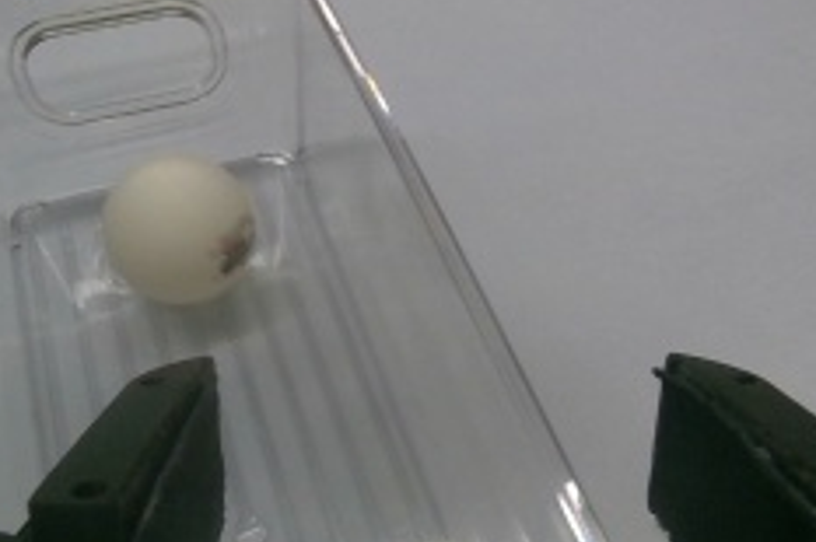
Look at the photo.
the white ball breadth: 0.04 meters
